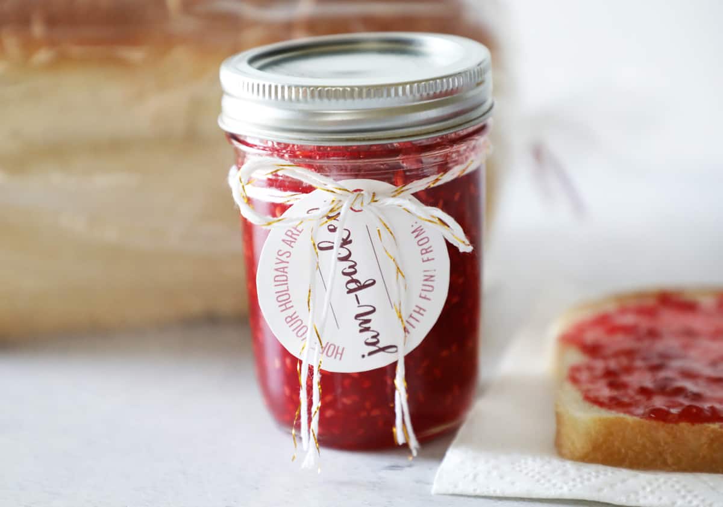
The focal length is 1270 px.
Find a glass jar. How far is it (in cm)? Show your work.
Pixel: (384, 160)
Endpoints: (355, 36), (387, 444)
Size in the image = √((387 - 355)² + (444 - 36)²) = 409 px
Real size ≈ 11.2 cm
Distance from the camera = focal length · real size / size in the image = 1270 · 11.2 / 409 = 34.8 cm
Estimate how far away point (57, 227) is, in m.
0.42
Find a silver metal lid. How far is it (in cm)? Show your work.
Pixel: (357, 88)
Endpoints: (225, 94), (489, 82)
Size in the image = √((489 - 225)² + (94 - 82)²) = 264 px
Real size ≈ 6.9 cm
Distance from the camera = focal length · real size / size in the image = 1270 · 6.9 / 264 = 33.2 cm
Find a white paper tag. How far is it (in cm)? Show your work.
Pixel: (353, 283)
Endpoints: (257, 288), (448, 278)
Size in the image = √((448 - 257)² + (288 - 278)²) = 191 px
Real size ≈ 5.1 cm
Distance from the camera = focal length · real size / size in the image = 1270 · 5.1 / 191 = 33.9 cm
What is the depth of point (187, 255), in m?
0.43
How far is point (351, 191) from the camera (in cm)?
32.6
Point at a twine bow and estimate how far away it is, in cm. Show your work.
Pixel: (387, 242)
Endpoints: (312, 464), (341, 184)
Size in the image = √((341 - 312)² + (464 - 184)²) = 281 px
Real size ≈ 7.4 cm
Distance from the camera = focal length · real size / size in the image = 1270 · 7.4 / 281 = 33.4 cm
